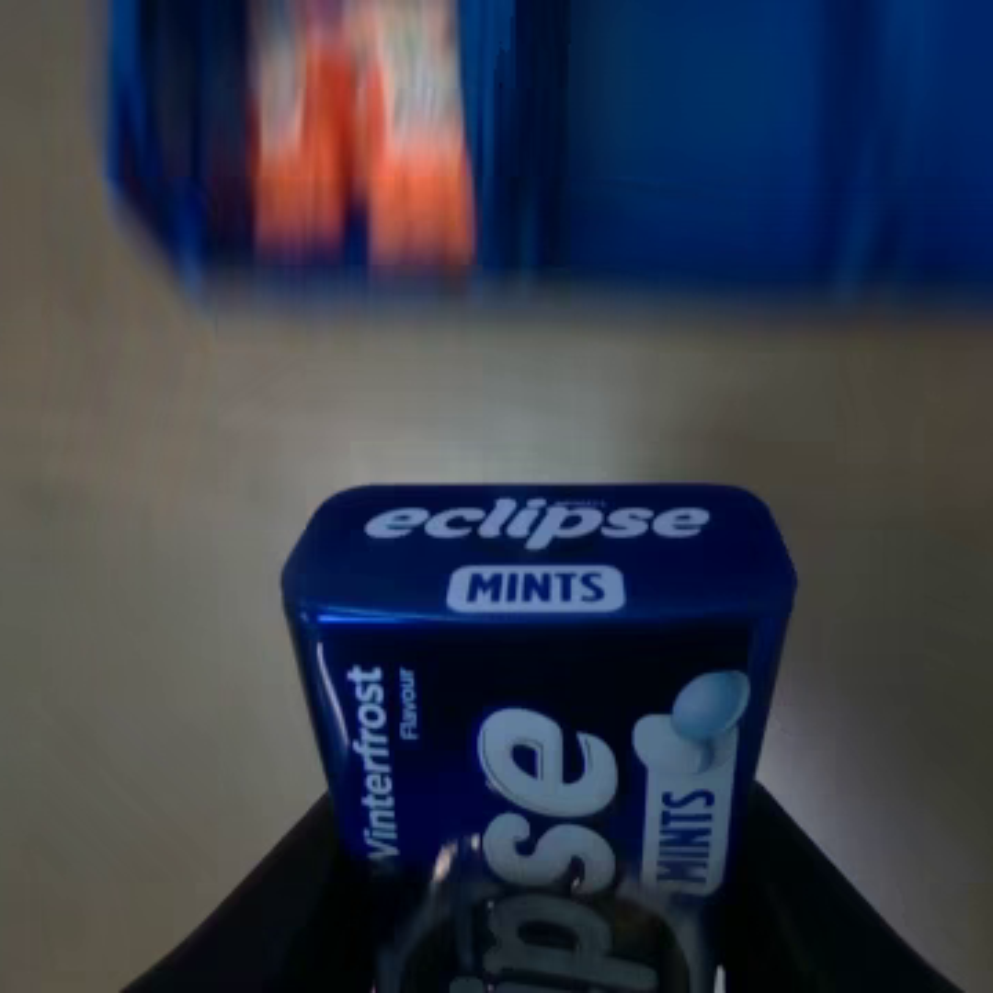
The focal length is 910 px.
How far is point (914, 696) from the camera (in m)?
0.28
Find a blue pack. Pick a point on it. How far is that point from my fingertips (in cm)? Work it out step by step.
Where the fingertips would meet: pixel (569, 783), depth ≈ 9.9 cm
Blue pack: pixel (536, 624), depth ≈ 5.9 cm
Ahead = object depth − fingertip depth = 5.9 − 9.9 = -4.0 cm
Right of the fingertips ≈ -0.2 cm
Down from the fingertips ≈ -2.3 cm
Distance = √(ahead² + right² + down²) = √((-4.0)² + (-0.2)² + (-2.3)²) = 4.6 cm
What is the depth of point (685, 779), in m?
0.07
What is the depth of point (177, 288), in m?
0.31
